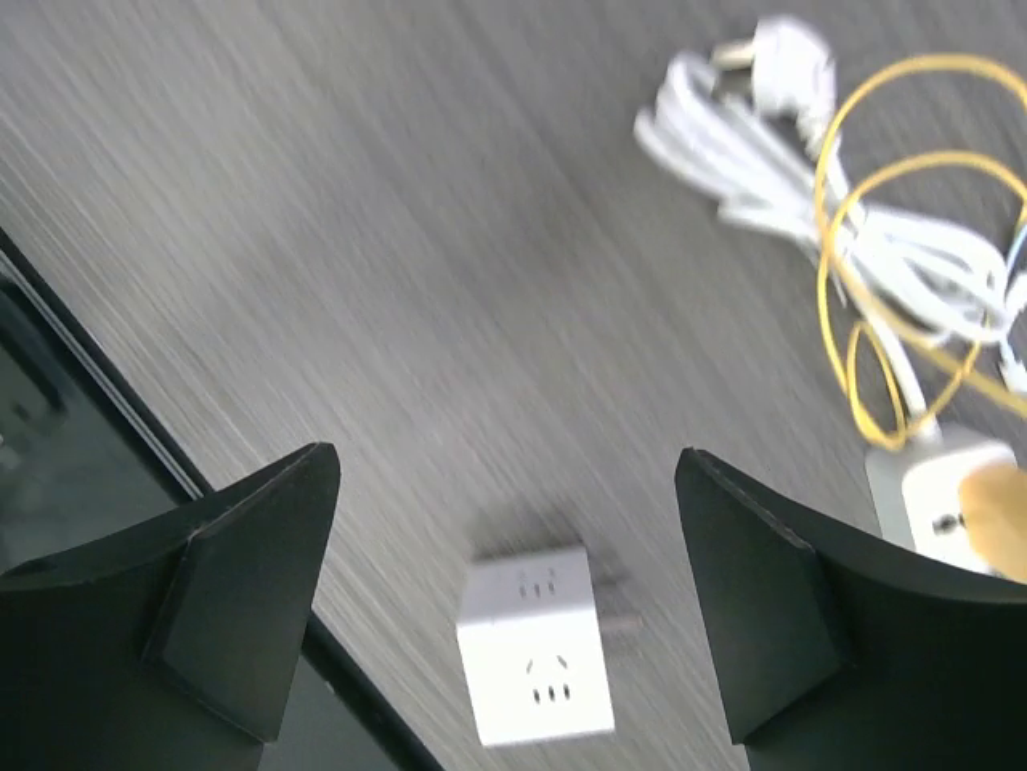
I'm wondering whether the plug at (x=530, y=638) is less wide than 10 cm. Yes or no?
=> yes
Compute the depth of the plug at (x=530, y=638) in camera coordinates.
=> About 25.5 cm from the camera.
